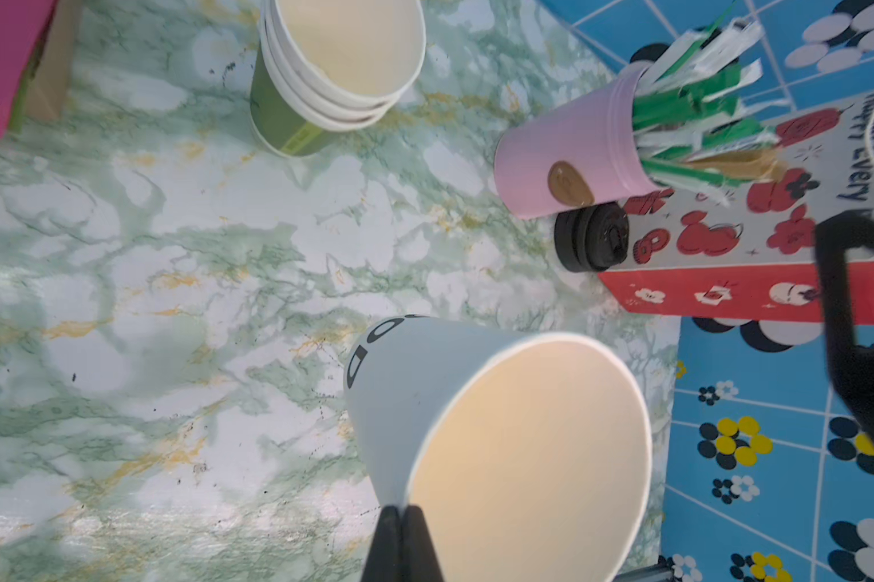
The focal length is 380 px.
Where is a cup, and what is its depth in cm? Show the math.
Pixel: (567, 162)
Edges: (494, 158), (632, 130)
Span in pixels = √((632 − 494)² + (158 − 130)²) = 141 px
Physical span ≈ 14.9 cm
Depth = focal length × physical span ÷ span in pixels = 380 × 14.9 ÷ 141 = 40.2 cm
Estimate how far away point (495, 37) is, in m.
0.451
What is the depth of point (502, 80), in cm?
45.8
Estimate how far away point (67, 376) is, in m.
0.255
